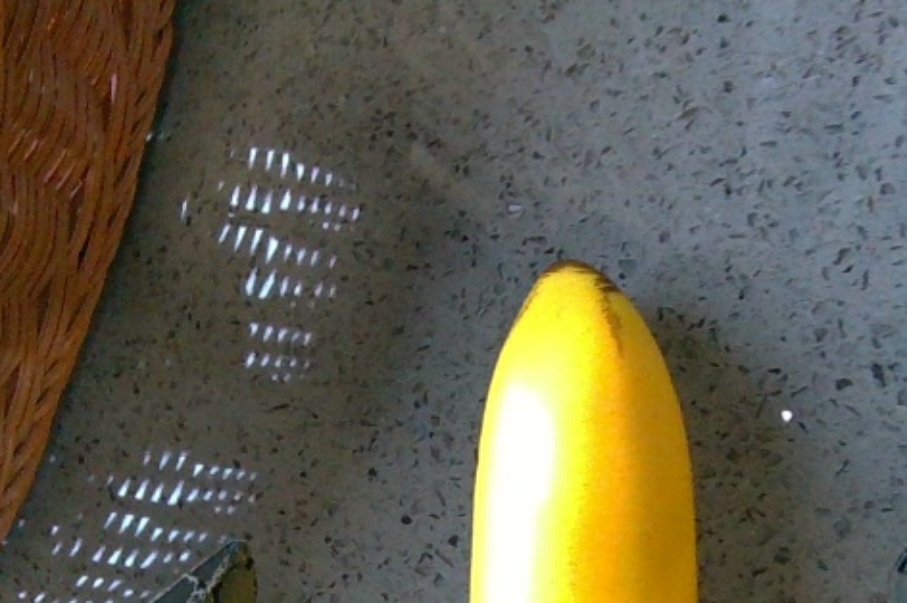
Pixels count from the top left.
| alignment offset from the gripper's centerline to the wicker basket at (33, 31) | left: 96 mm; up: 58 mm |
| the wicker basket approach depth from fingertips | 79 mm |
